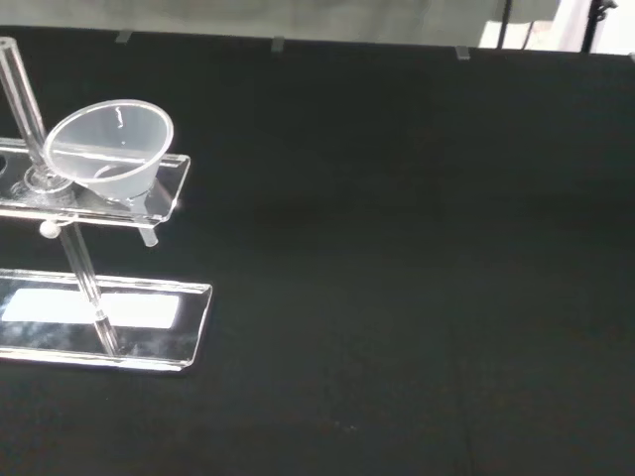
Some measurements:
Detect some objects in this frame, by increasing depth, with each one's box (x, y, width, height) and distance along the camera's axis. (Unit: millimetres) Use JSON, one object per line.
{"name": "clear plastic funnel", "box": [44, 100, 130, 100], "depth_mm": 455}
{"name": "clear acrylic stand", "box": [0, 38, 212, 333], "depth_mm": 584}

